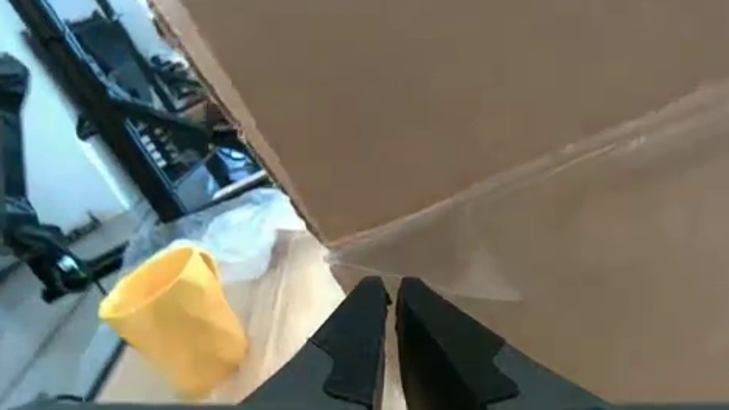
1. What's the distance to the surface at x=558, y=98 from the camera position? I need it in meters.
Somewhere near 0.122 m.
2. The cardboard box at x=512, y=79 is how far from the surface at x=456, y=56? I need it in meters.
Close to 0.014 m.
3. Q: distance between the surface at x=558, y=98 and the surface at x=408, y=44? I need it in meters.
Approximately 0.038 m.
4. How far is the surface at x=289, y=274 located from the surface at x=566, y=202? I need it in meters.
Close to 0.414 m.
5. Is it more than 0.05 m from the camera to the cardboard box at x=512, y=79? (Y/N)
Y
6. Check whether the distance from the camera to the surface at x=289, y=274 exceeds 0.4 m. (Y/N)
Y
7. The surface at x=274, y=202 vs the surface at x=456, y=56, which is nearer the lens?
Pretty sure it's the surface at x=456, y=56.
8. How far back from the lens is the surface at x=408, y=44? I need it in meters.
Around 0.119 m.
